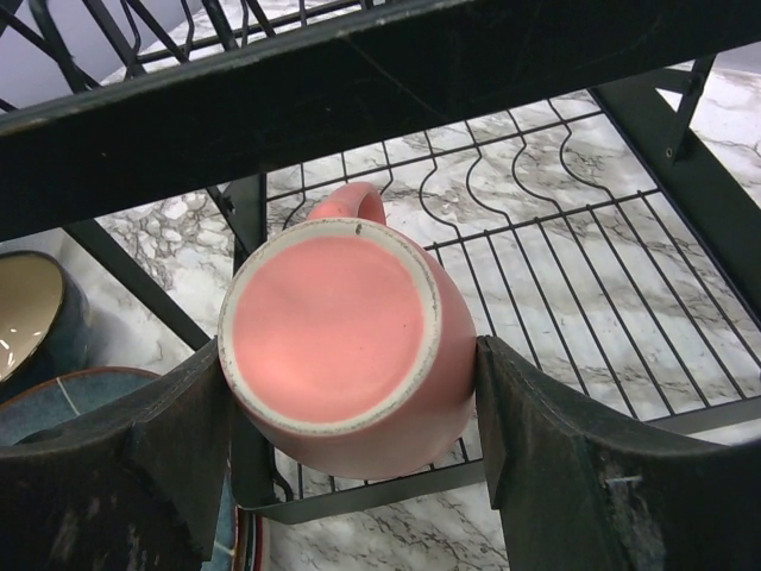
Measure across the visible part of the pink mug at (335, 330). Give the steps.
Actual size ≈ 7.5 cm
Edge pixels: (266, 242), (435, 457)
Apparent size = √((435 - 266)² + (457 - 242)²) = 273 px
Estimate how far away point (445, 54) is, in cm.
6.2
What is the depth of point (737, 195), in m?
0.246
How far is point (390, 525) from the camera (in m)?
0.249
